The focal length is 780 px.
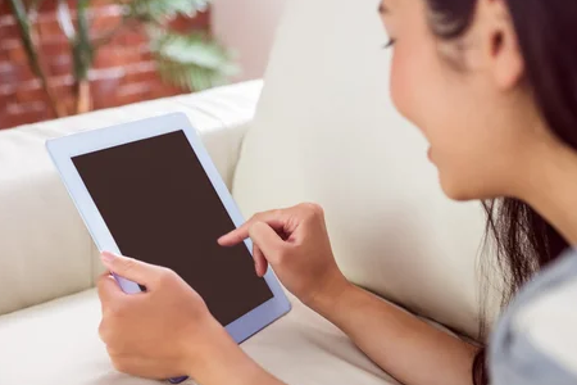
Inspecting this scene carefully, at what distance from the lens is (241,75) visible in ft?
8.33

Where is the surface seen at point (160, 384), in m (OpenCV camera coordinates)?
(-0.11, 0.16, 0.66)

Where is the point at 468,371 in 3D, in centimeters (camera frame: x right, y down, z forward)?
(16, 16, 68)

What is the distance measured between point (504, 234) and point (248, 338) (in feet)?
0.84

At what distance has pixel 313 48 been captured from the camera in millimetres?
894

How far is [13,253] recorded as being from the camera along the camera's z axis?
841mm

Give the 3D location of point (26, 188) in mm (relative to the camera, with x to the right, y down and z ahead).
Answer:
(-281, -5, 846)

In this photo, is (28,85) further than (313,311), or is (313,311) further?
(28,85)

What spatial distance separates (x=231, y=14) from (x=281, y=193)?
173 centimetres

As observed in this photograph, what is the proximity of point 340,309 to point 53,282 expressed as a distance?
1.11ft

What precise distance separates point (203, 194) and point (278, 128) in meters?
0.17

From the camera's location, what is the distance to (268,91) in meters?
0.95

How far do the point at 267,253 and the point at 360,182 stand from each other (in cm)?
14

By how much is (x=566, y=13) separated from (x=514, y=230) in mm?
338

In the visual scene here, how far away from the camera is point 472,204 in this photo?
2.40 ft

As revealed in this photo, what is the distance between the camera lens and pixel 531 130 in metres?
0.45

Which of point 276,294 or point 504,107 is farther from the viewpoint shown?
point 276,294

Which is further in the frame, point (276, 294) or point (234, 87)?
point (234, 87)

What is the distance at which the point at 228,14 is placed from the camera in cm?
255

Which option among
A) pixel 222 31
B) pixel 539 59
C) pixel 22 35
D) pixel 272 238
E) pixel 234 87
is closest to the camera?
pixel 539 59

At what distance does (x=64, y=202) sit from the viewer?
2.86ft

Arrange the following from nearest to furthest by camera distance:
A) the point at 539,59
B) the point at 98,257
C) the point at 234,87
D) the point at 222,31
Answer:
the point at 539,59 < the point at 98,257 < the point at 234,87 < the point at 222,31

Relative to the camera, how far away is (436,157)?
0.53 metres
